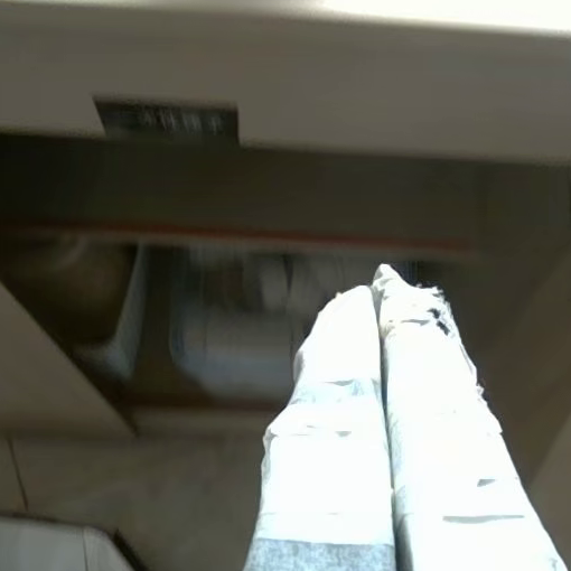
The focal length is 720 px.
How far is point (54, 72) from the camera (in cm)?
32.2
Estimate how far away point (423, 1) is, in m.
0.270
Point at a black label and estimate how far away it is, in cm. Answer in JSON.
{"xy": [133, 119], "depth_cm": 35.8}
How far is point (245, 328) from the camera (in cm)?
95.9
